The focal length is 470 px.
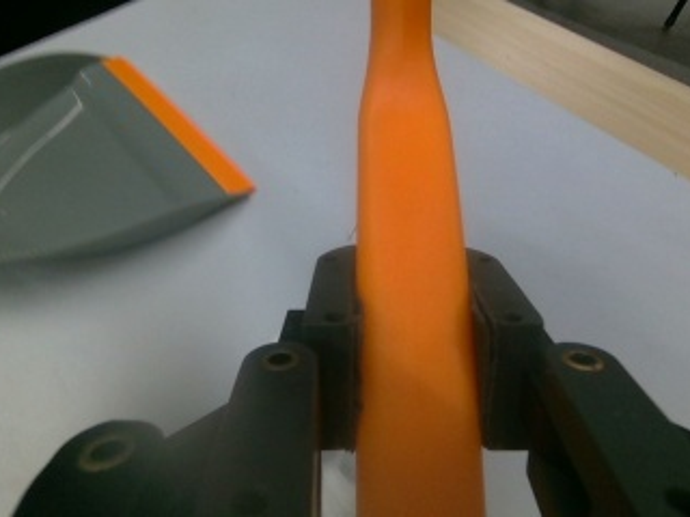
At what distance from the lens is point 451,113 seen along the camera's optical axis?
28.4 centimetres

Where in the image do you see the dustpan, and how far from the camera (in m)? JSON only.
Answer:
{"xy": [48, 184], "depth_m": 0.279}

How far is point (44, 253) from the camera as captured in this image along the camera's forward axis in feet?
0.723

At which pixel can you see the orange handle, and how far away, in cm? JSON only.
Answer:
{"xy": [408, 216], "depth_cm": 9.2}

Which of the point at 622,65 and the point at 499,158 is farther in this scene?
the point at 622,65

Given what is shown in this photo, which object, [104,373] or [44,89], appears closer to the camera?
[104,373]

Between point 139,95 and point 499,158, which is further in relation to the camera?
point 139,95

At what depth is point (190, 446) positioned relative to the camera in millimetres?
65

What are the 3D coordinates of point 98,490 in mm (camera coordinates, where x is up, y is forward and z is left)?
(-25, 52, 27)

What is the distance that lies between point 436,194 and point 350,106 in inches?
8.64

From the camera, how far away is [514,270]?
0.221 meters

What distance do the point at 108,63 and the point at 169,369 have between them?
0.787 ft

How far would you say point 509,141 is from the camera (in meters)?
0.267

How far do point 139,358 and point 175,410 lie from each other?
0.032 metres

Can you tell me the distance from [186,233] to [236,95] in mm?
112

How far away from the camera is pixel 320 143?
0.917 feet

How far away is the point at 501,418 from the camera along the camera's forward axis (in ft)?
0.254

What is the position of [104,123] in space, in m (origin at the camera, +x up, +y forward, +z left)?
(0.086, 0.302, 0.152)

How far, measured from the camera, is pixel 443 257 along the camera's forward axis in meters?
0.088
